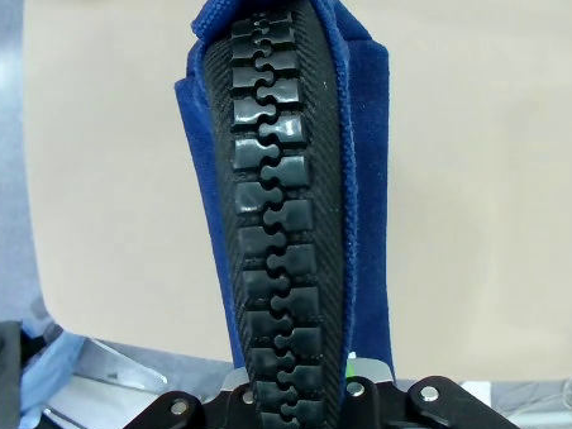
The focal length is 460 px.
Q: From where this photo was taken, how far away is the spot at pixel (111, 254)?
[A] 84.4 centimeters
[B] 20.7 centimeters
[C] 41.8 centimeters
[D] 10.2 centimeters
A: [C]
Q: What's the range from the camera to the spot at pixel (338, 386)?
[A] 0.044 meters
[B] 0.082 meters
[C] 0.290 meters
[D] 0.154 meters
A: [B]
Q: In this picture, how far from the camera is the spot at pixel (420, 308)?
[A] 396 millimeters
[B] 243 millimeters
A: [A]
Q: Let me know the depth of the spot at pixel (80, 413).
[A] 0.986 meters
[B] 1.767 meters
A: [B]
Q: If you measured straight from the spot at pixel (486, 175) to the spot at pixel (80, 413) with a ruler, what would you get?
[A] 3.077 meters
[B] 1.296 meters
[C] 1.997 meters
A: [C]
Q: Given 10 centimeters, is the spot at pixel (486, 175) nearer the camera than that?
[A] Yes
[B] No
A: [B]
